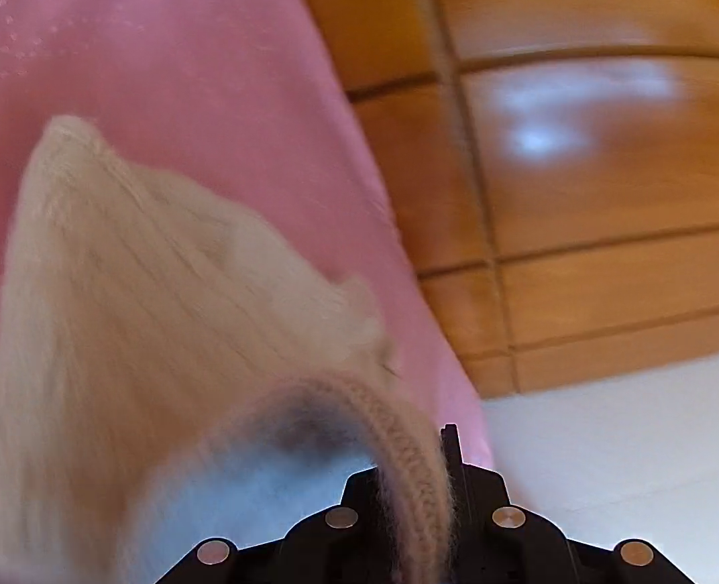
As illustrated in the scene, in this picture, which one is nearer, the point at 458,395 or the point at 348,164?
the point at 348,164

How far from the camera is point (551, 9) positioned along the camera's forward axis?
0.314m

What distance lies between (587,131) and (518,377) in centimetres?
84.8

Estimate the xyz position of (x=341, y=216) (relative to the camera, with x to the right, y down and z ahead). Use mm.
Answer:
(-17, -68, 368)

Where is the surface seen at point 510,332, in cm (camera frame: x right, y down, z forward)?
(34.4, 9.1, 89.8)

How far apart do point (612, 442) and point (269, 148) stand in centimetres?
129.2

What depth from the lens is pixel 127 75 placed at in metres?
0.141

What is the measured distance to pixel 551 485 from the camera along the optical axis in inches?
42.85

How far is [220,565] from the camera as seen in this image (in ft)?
0.206

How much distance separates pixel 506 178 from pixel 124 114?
0.491 meters

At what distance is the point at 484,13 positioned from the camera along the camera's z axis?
334 millimetres

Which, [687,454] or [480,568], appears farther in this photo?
[687,454]

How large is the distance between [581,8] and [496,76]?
127 millimetres

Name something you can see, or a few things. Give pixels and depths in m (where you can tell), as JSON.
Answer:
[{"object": "wooden panelled wall", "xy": [663, 157], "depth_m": 0.440}, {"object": "pink bedcover", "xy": [147, 37], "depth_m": 0.149}, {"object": "ribbed band", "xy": [408, 459]}]

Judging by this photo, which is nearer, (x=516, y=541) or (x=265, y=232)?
(x=516, y=541)

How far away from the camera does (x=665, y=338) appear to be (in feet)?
2.981

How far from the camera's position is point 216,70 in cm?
20.2

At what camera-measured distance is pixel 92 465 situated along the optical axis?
0.324 ft
